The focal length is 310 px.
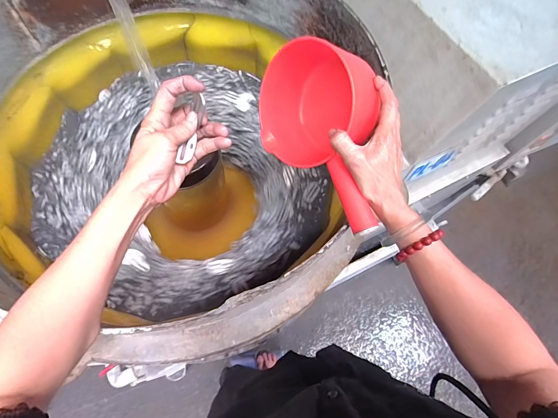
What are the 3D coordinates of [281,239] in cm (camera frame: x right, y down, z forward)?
(0.4, 6.3, 62.6)

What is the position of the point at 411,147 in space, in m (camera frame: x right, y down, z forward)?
(0.270, -0.126, 0.663)

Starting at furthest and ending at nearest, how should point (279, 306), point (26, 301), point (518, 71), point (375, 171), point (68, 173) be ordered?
point (68, 173), point (518, 71), point (279, 306), point (375, 171), point (26, 301)

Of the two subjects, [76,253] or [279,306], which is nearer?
[76,253]

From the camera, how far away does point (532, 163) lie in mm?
1882

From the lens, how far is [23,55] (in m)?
0.597

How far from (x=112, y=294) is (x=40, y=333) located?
32.5cm

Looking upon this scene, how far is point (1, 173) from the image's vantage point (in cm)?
55.6

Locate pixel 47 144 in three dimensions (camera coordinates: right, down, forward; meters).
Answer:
(-0.516, -0.142, 0.665)

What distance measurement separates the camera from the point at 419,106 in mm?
628

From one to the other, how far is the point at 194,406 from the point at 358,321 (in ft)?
2.900

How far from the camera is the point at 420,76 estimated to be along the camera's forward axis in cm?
61.7

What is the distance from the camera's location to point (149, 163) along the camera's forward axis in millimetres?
301

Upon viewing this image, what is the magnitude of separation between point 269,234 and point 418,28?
18.70 inches

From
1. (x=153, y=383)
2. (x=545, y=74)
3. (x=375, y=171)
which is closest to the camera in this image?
(x=375, y=171)

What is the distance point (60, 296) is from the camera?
260mm

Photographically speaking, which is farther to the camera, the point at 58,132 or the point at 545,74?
the point at 58,132

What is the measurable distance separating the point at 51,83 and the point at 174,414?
1.395 meters

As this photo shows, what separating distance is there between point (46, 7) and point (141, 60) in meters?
0.184

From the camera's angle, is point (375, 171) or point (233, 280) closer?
point (375, 171)

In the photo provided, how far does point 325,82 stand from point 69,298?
1.337 ft

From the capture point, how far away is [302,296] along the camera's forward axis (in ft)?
1.490

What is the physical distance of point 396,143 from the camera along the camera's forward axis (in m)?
0.360
